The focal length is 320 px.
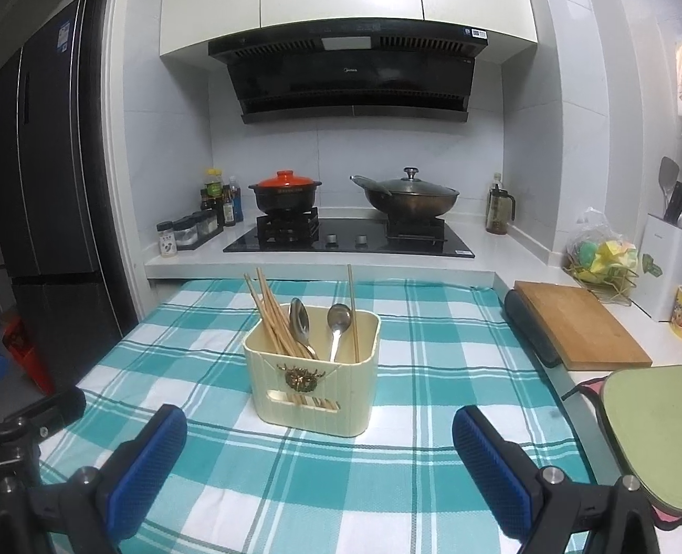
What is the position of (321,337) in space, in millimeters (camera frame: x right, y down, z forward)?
(-29, 88, 467)

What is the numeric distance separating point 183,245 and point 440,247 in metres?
0.816

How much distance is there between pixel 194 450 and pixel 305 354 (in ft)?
0.669

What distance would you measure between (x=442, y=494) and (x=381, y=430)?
12.6cm

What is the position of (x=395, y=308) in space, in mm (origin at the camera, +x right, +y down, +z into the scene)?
(121, 68, 708)

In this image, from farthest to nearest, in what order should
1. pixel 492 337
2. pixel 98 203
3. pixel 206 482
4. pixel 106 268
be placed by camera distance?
pixel 106 268 > pixel 98 203 > pixel 492 337 > pixel 206 482

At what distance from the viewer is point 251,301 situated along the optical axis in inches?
29.47

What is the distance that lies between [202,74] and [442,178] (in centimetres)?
110.8

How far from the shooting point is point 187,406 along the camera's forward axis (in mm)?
421

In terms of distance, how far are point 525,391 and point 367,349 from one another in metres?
0.280

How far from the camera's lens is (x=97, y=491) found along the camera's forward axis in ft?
0.169

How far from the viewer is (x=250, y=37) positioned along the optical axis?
2.565ft

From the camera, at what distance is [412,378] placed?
489mm

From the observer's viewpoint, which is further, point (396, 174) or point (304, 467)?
point (396, 174)

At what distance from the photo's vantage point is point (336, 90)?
3.382 ft

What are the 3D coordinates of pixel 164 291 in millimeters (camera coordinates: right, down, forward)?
(-561, 36, 917)

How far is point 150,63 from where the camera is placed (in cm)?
76.0

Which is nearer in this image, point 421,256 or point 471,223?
point 421,256

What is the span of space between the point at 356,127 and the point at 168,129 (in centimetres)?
72.1

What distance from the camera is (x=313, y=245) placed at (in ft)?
3.123

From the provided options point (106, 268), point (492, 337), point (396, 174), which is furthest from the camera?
point (396, 174)

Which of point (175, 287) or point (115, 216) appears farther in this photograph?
point (175, 287)

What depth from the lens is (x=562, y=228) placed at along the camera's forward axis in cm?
78.5
